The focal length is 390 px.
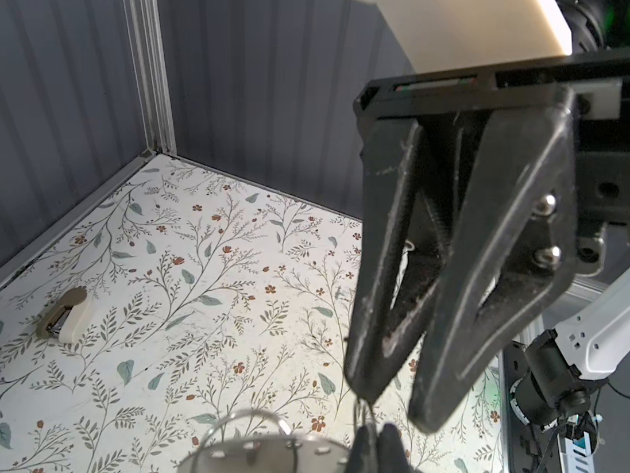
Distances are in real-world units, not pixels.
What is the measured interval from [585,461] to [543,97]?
0.60 meters

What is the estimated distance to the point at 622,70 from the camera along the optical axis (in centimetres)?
9.6

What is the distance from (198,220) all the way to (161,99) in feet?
0.84

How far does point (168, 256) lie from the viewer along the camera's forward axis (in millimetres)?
659

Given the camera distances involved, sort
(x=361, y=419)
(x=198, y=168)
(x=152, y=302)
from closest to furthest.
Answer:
1. (x=361, y=419)
2. (x=152, y=302)
3. (x=198, y=168)

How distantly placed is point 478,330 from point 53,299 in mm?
622

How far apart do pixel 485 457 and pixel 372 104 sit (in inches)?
20.27

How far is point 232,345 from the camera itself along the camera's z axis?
0.57m

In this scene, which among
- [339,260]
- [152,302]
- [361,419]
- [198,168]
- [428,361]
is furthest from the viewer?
[198,168]

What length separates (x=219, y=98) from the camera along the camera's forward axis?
0.77 m

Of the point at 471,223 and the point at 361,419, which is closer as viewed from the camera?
the point at 471,223

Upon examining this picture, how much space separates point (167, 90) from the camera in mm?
798

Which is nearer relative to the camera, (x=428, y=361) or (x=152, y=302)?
(x=428, y=361)

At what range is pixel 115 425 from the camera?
489 mm

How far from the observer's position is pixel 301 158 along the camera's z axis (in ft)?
2.58

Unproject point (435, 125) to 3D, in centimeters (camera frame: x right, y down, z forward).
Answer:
(4.1, -3.5, 12.4)

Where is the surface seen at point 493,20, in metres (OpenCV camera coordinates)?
(0.054, -0.061, 0.108)

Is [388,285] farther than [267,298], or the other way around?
[267,298]

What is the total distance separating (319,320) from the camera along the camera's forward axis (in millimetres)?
607

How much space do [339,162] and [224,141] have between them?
0.25 m

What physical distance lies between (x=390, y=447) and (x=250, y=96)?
2.394 feet

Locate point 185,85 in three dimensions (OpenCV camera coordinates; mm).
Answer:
(-239, -270, 781)

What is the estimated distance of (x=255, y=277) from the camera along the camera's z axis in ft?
2.13
